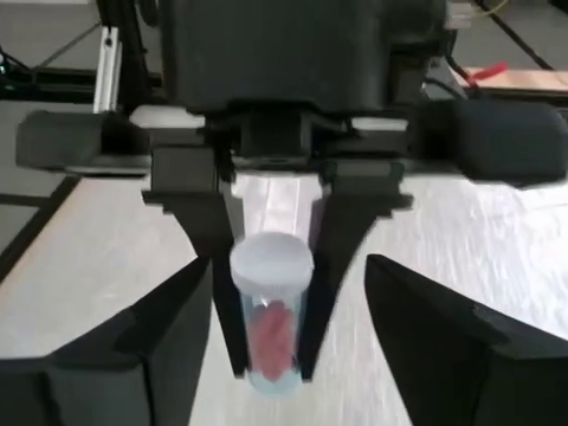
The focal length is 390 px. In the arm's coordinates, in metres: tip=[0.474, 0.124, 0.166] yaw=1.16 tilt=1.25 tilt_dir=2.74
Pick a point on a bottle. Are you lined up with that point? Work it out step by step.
Bottle: pixel (271, 256)
Going straight down, the gripper lands at: (298, 276)
Error right in the image ≈ -0.007 m
Error up in the image ≈ 0.012 m
Image right, in the arm's axes = (cos(yaw), sin(yaw)) = (cos(1.16), sin(1.16)) = (0.399, 0.917)
Image up, in the arm's axes = (-sin(yaw), cos(yaw)) = (-0.917, 0.399)
Move = error right * image right + error up * image up = -0.007 * (0.399, 0.917) + 0.012 * (-0.917, 0.399) = (-0.014, -0.002) m
Goal = tip + move = (0.474, 0.124) + (-0.014, -0.002) = (0.460, 0.122) m
Length of the move = sqrt((-0.014)^2 + (-0.002)^2) = 0.014 m
Lined up (within 0.02 m)? 0.014 < 0.02, so yes
